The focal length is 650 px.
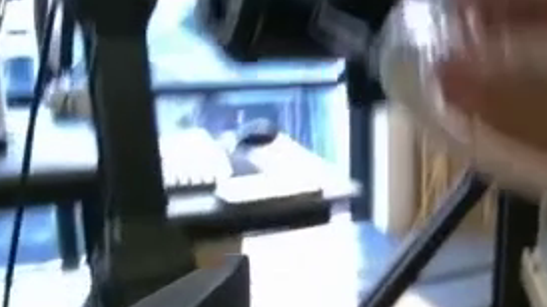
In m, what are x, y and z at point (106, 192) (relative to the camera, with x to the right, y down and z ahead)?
(-0.123, 0.030, 0.506)

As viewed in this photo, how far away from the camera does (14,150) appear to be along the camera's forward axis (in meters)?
0.936

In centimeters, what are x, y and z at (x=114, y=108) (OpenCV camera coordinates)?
(-11.5, -3.3, 50.0)

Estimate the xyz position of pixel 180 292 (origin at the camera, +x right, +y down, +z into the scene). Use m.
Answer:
(-0.012, 0.019, 0.091)

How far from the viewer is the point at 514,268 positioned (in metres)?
0.621

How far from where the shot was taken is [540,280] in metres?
0.601

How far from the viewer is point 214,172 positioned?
41.95 inches

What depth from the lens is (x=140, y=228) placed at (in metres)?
0.509

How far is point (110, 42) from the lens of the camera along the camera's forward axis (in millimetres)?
498

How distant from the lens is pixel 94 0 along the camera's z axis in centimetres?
48.6

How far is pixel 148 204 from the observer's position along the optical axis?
0.515 metres

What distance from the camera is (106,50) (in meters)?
0.496
